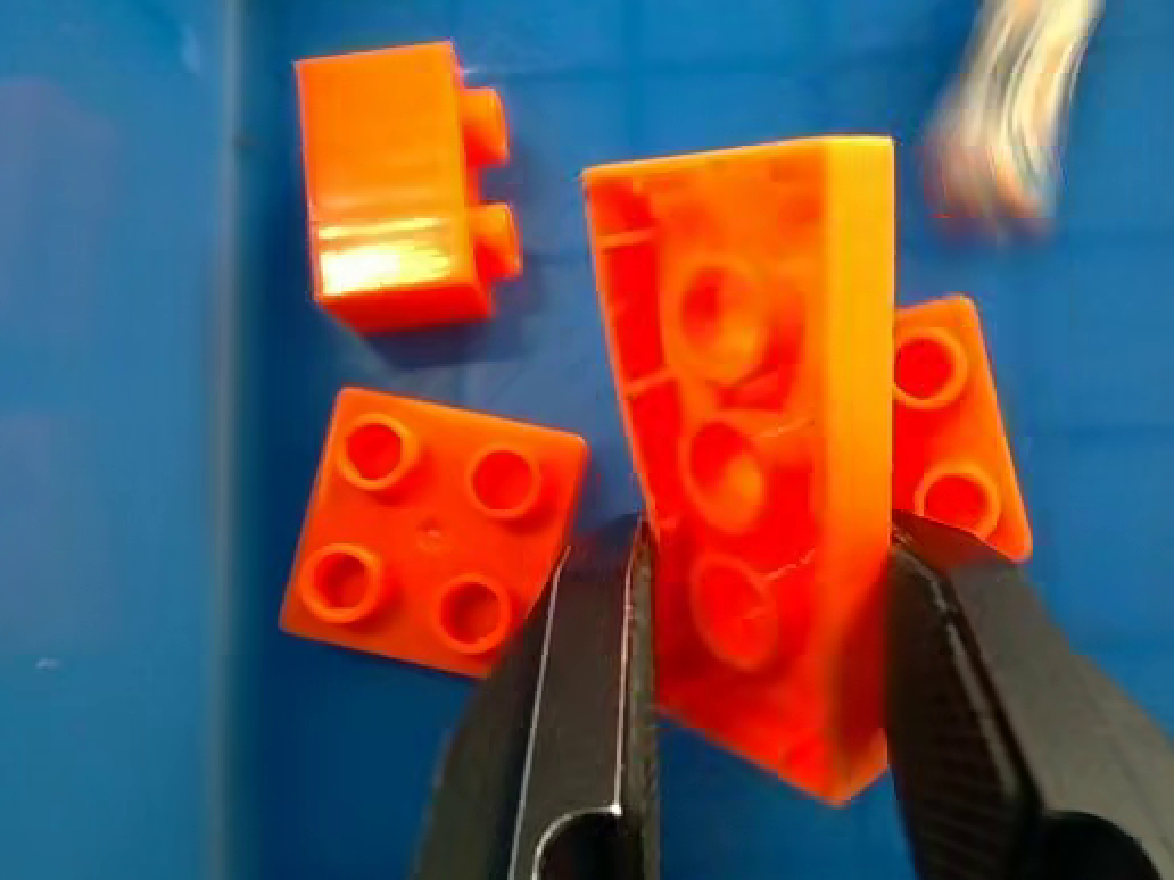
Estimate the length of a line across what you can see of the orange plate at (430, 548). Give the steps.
Actual span ≈ 3.0 cm
Endpoints: (404, 658), (463, 412)
Apparent span = √((463 − 404)² + (658 − 412)²) = 253 px
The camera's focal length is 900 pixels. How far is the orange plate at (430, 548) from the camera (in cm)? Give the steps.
Distance = focal length × actual span / apparent span = 900 × 3.0 / 253 = 10.7 cm
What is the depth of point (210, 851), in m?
0.109
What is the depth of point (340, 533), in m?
0.106
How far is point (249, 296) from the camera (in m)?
0.120
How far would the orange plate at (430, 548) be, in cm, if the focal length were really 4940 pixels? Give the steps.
Distance = focal length × actual span / apparent span = 4940 × 3.0 / 253 = 58.6 cm
